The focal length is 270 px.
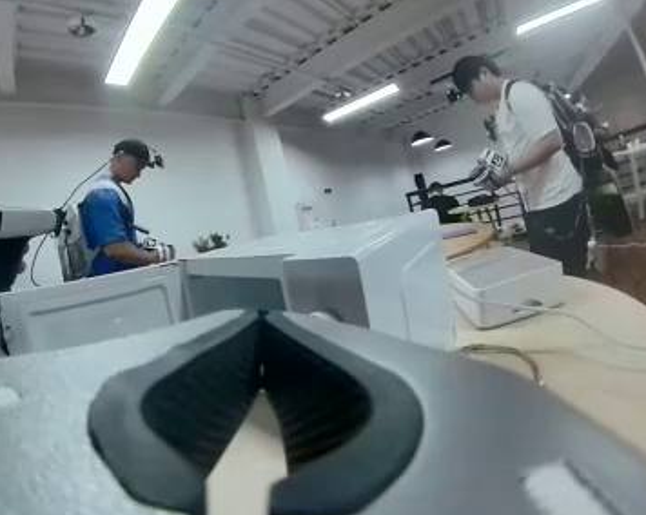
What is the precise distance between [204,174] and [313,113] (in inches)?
95.44

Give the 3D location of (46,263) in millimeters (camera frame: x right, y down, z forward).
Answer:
(-2292, 223, 1654)

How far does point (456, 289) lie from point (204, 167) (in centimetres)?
299.5

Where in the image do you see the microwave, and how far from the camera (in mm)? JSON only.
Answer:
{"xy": [347, 274], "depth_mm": 235}

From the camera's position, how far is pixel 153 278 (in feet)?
1.459

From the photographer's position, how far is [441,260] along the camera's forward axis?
0.432 metres

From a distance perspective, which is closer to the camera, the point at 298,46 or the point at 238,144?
the point at 298,46

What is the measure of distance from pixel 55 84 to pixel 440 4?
369.2 centimetres

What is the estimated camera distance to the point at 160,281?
454 millimetres

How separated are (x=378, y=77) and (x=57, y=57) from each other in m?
4.055

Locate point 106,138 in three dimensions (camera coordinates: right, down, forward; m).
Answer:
(-2.090, -1.056, 1.940)

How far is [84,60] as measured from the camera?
55.34 inches

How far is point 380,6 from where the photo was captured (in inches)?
75.54

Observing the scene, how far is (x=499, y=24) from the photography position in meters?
2.543

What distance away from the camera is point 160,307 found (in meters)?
0.457

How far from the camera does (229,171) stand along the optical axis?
10.288 ft

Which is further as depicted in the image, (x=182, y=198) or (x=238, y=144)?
(x=238, y=144)

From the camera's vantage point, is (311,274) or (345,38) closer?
(311,274)
